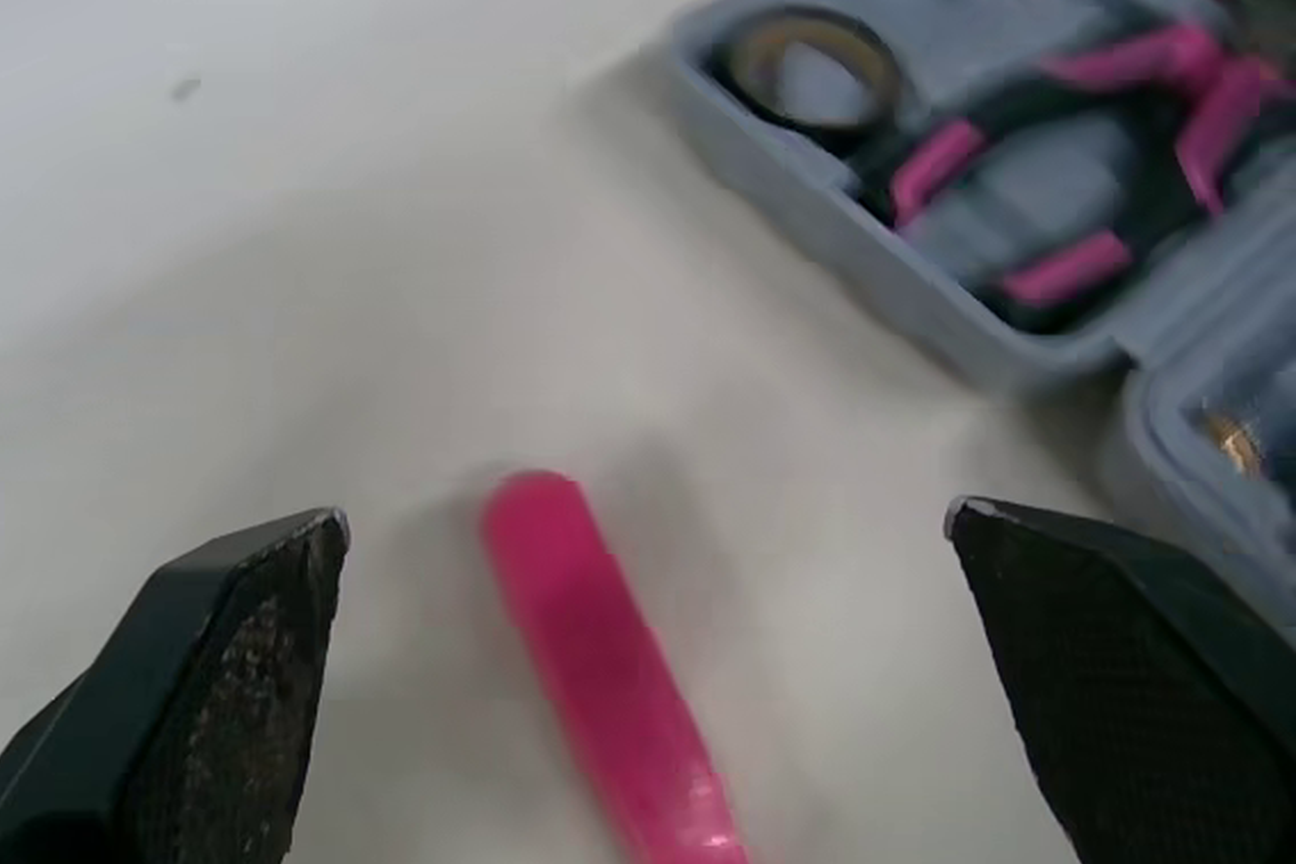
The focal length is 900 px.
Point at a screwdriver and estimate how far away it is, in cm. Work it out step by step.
Location: (624, 773)
Opposite edges: (576, 759), (688, 706)
Size in the image = sqrt((688 - 576)**2 + (759 - 706)**2) = 124 px
True size ~ 1.9 cm
Distance = focal length * true size / size in the image = 900 * 1.9 / 124 = 13.8 cm
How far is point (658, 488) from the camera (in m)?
0.167
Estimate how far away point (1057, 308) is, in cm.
16.8
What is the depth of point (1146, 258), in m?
0.175
